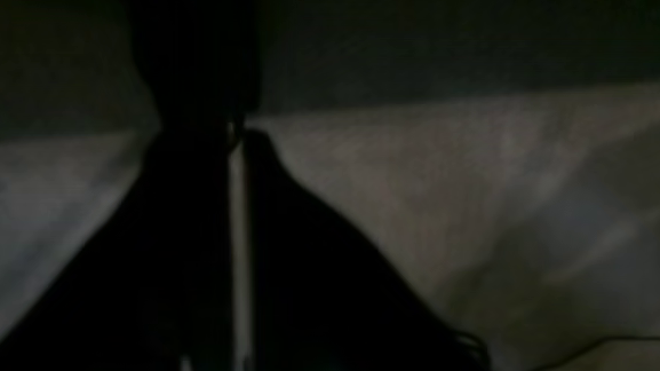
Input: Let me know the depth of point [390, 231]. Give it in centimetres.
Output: about 87.1 cm
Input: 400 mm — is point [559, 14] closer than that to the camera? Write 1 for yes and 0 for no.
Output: 0
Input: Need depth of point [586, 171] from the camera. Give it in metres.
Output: about 0.809 m
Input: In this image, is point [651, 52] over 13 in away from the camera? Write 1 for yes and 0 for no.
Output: 1
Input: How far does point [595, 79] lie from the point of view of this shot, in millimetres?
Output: about 721 mm
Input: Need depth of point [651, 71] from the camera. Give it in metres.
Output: about 0.717 m
